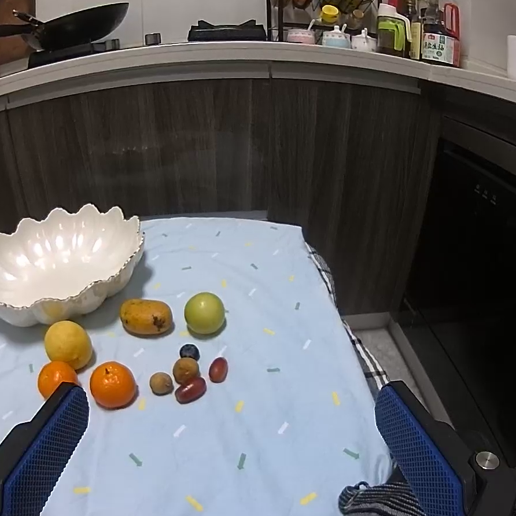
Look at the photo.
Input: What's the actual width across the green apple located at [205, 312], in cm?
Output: approx. 4.7 cm
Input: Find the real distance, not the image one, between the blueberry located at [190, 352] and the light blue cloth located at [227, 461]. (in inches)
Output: approx. 5.3 in
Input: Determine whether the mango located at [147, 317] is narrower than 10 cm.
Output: yes
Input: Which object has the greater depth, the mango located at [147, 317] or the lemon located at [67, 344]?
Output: the mango
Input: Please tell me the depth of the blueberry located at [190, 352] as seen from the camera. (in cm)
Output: approx. 38.1 cm
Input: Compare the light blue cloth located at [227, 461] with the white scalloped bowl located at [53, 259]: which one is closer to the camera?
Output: the light blue cloth
